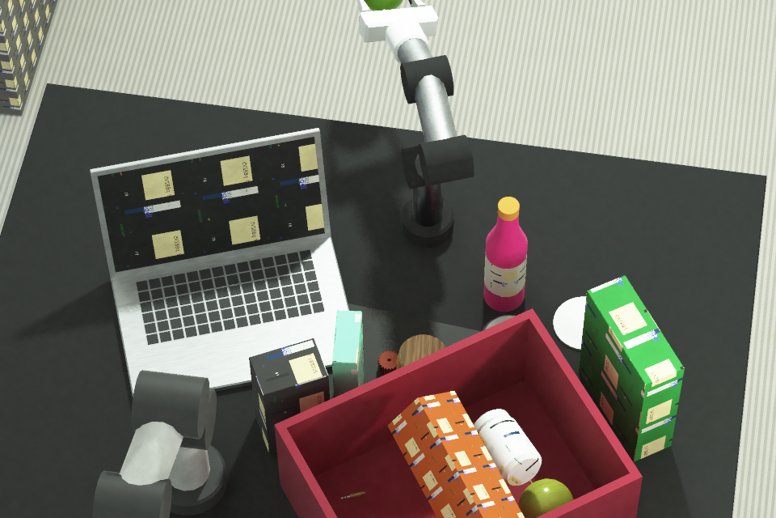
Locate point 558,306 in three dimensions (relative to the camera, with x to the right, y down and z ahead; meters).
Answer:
(0.252, 0.070, 3.620)

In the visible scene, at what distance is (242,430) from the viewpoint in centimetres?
351.0

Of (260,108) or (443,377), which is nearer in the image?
(443,377)

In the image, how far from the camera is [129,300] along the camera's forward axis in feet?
11.87

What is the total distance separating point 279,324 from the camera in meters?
3.59

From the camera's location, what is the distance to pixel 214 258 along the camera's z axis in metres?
3.66

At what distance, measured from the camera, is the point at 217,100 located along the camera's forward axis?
4.85 m

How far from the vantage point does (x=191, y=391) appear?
3.20 metres

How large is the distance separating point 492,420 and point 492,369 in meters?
0.14

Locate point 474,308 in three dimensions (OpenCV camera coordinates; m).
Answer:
(0.127, 0.073, 3.619)

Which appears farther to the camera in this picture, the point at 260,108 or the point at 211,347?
the point at 260,108

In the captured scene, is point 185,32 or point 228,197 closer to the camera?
point 228,197

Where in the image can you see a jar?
(508, 447)

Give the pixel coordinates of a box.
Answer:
[630, 367]

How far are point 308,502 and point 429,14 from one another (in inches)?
30.21

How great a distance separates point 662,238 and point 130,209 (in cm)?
79.7

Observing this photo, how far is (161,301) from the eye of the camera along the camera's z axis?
11.864 feet

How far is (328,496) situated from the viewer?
3.44 m

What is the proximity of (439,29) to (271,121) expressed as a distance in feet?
3.90
